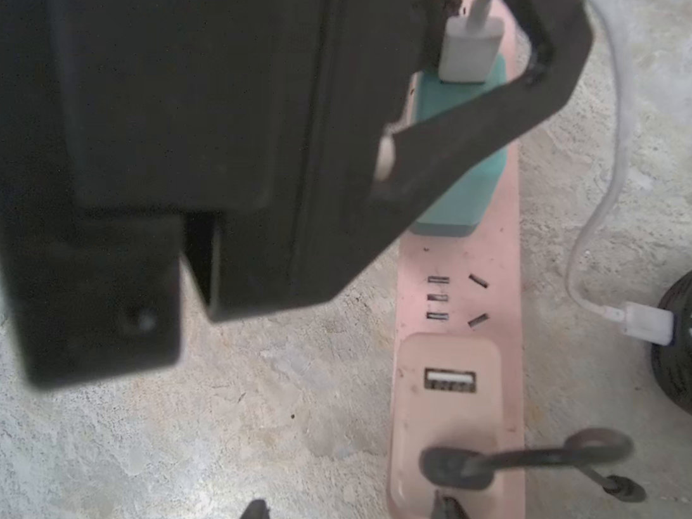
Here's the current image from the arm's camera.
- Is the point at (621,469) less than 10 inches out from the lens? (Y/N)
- Y
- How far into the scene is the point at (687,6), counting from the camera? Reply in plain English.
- Close to 8 inches.
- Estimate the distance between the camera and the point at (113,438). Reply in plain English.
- Somewhere near 7 inches.
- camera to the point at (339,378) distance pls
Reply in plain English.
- Maybe 7 inches.
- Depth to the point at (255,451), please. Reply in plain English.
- Estimated at 7 inches.
